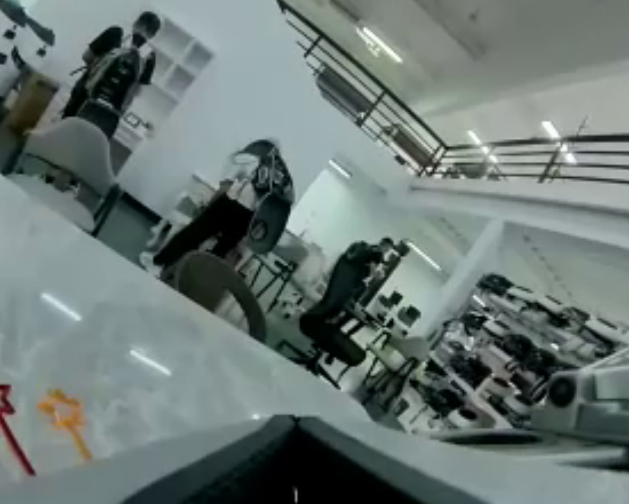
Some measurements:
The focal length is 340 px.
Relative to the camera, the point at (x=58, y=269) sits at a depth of 0.441 metres.
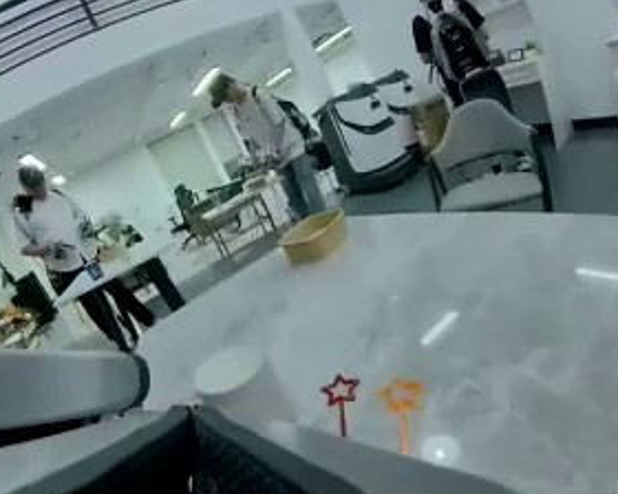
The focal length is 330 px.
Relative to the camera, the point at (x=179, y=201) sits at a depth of 4.131 metres.
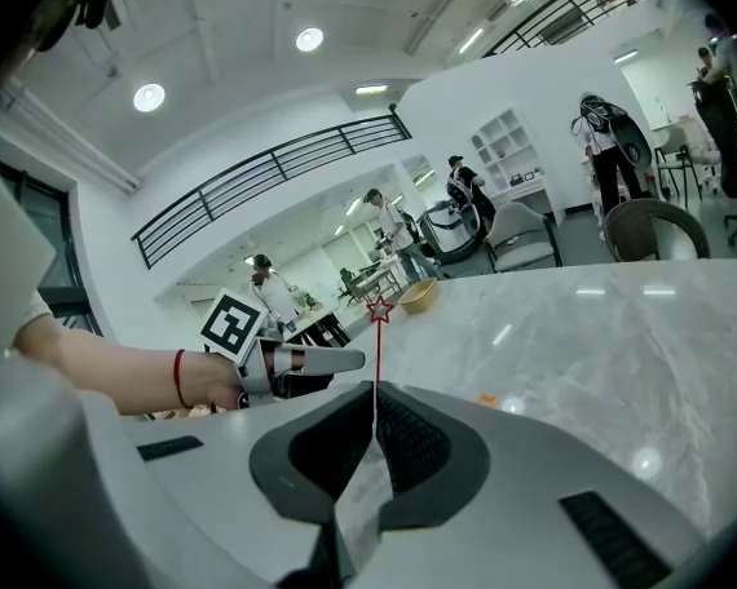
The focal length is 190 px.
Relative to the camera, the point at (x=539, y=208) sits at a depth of 2.322 metres.
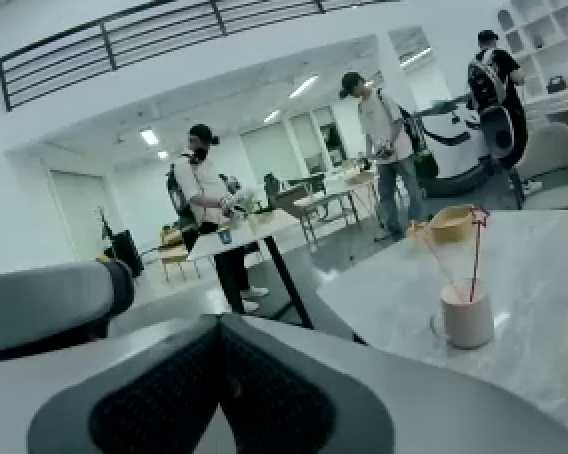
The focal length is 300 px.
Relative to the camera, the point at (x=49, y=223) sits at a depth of 3.321 metres.
